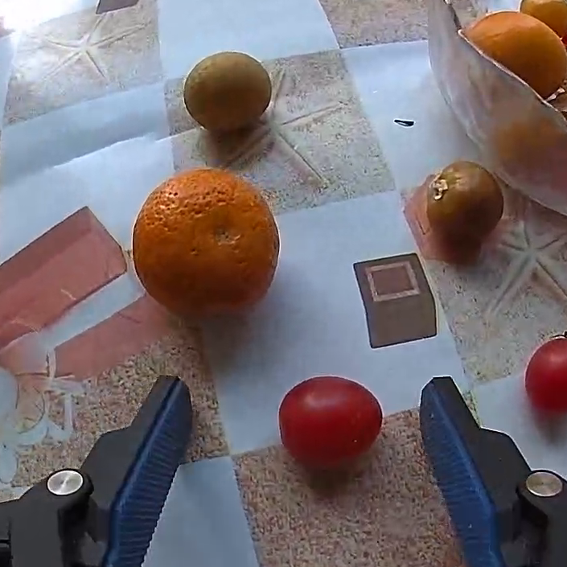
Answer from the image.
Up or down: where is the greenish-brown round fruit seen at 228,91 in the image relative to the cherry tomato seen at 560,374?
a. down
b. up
b
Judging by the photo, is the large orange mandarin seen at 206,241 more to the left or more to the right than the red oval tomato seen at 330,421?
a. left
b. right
a
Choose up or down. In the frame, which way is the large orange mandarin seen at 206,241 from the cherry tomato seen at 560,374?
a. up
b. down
a
